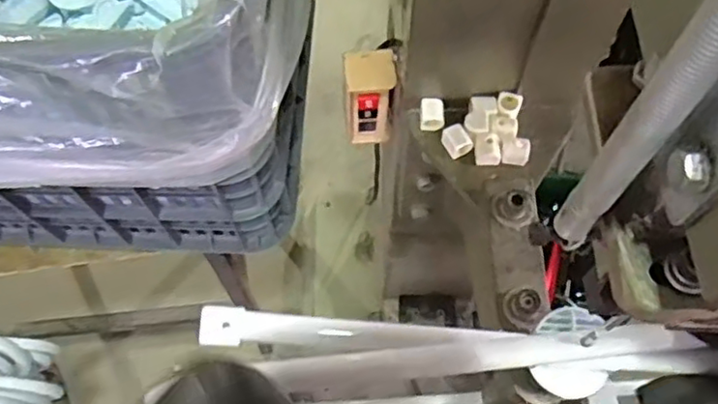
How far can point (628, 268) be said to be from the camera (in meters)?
0.180

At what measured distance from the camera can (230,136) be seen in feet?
1.746

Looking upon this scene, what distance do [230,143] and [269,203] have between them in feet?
0.565

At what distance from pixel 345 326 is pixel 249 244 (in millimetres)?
409

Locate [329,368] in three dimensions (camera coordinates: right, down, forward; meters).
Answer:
(-0.015, 0.087, 0.345)

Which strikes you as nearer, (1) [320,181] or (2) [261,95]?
(2) [261,95]

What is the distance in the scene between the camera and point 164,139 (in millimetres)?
517

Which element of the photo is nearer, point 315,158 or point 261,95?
point 261,95

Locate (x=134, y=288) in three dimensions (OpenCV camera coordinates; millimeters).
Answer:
(-513, 198, 1514)

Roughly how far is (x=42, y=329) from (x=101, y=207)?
20.42 inches

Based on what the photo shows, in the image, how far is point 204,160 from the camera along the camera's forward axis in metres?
0.552

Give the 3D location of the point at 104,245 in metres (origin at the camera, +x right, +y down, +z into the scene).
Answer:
(-0.307, 0.053, 0.797)

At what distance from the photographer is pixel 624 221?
0.604ft

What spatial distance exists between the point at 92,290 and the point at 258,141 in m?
1.101

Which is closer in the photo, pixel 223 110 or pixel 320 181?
pixel 223 110

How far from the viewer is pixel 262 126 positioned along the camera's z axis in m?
0.570

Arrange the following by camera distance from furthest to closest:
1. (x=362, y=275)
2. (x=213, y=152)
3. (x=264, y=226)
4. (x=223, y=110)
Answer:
(x=362, y=275) → (x=264, y=226) → (x=213, y=152) → (x=223, y=110)

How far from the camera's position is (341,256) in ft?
4.523

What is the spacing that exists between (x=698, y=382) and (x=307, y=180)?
128.3cm

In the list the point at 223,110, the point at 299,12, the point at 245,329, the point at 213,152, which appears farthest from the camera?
the point at 299,12

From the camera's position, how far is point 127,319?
1.144 meters

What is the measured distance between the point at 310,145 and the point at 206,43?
3.833 feet

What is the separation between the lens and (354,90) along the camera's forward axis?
636 mm
